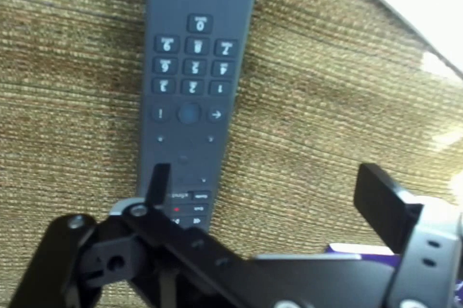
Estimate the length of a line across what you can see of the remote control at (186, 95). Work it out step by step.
Physical span ≈ 4.4 cm
Endpoints: (142, 93), (234, 98)
Span in the image = √((234 − 142)² + (98 − 93)²) = 92 px
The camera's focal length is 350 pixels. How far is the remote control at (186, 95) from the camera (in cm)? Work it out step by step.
Depth = focal length × physical span / span in the image = 350 × 4.4 / 92 = 16.7 cm
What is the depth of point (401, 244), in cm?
12.8
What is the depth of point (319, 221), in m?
0.241
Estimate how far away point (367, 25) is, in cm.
18.5
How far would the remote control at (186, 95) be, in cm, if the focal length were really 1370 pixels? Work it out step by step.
Depth = focal length × physical span / span in the image = 1370 × 4.4 / 92 = 65.5 cm
